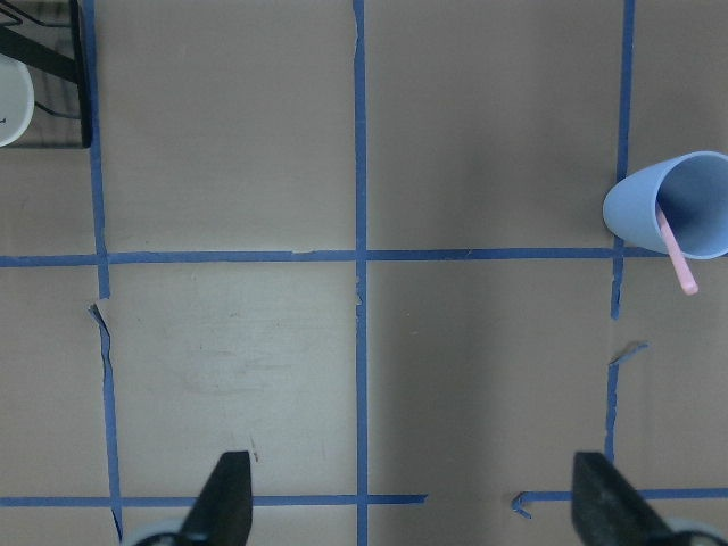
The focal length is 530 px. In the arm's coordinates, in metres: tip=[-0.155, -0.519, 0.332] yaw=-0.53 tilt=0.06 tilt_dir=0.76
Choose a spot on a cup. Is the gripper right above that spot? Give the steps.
Cup: pixel (688, 184)
Spot straight below the gripper: (377, 317)
Error right in the image ≈ 0.261 m
Error up in the image ≈ 0.111 m
Image right, in the arm's axes = (cos(yaw), sin(yaw)) = (cos(-0.53), sin(-0.53)) = (0.863, -0.506)
Image up, in the arm's axes = (-sin(yaw), cos(yaw)) = (0.506, 0.863)
Move = error right × image right + error up × image up = 0.261 × (0.863, -0.506) + 0.111 × (0.506, 0.863) = (0.281, -0.036) m
Goal = tip + move = (-0.155, -0.519) + (0.281, -0.036) = (0.126, -0.555) m
Length of the move = √(0.281² + (-0.036)²) = 0.283 m
Lined up (within 0.02 m)? 0.283 ≥ 0.02, so no
